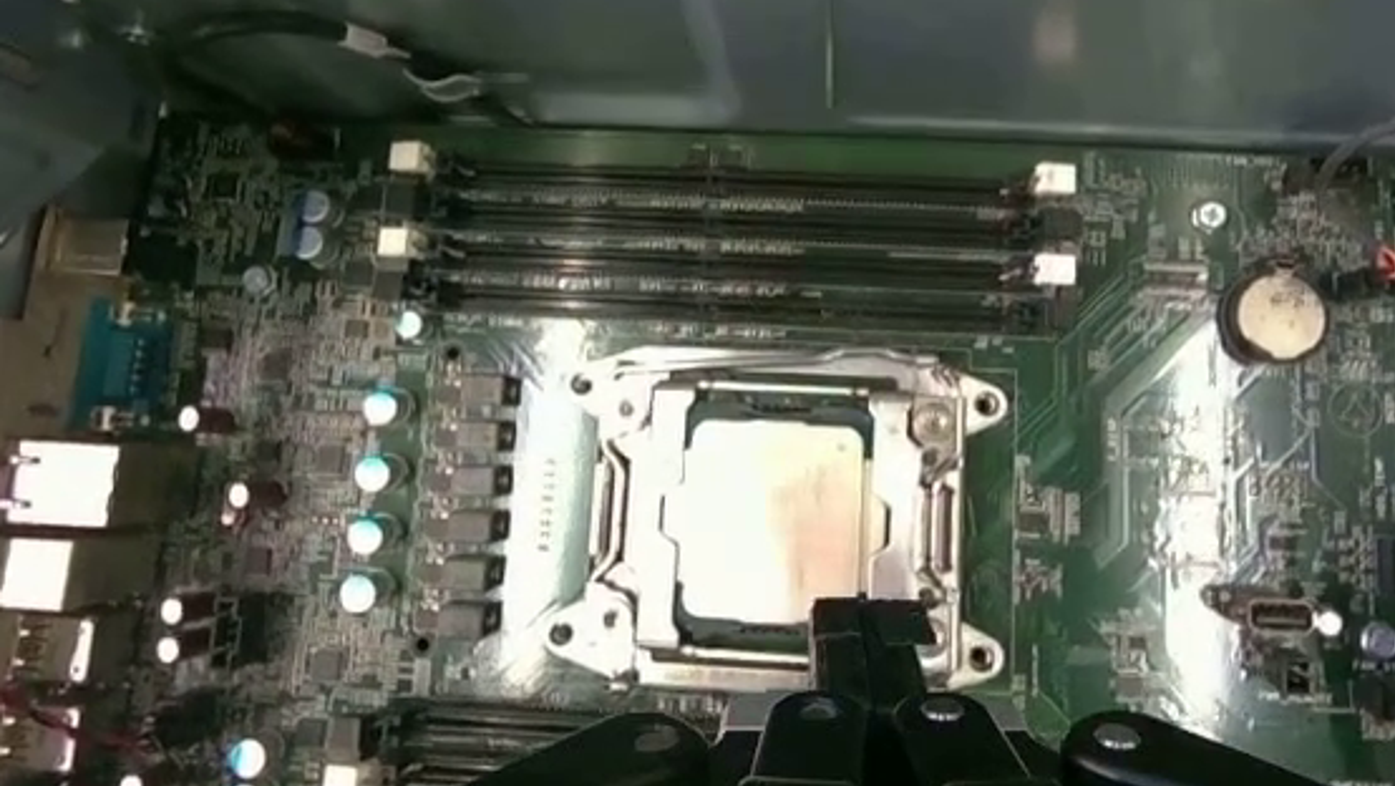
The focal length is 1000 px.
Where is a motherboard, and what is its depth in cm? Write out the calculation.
Position in the image: (494, 437)
Edge pixels: (710, 137), (710, 724)
Apparent size = 724 − 137 = 587 px
True size ≈ 13.7 cm
Depth = focal length × true size / apparent size = 1000 × 13.7 / 587 = 23.3 cm
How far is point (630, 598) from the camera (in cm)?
22.5
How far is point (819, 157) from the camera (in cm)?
24.5
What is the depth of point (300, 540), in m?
0.234
